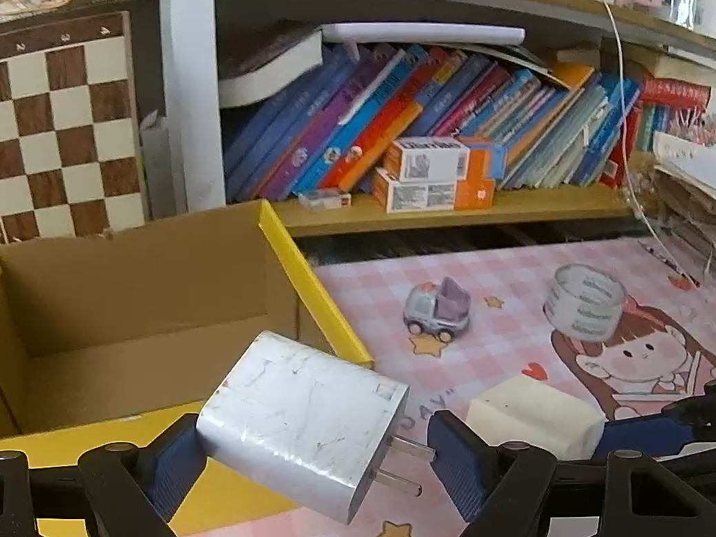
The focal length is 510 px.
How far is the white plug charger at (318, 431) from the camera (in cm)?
14.5
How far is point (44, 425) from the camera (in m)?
0.357
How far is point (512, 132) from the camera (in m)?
0.642
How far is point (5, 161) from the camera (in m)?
0.338
